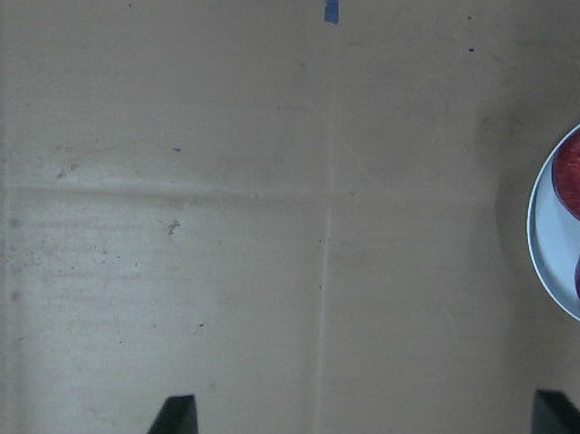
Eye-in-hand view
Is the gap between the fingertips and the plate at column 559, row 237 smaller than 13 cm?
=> No
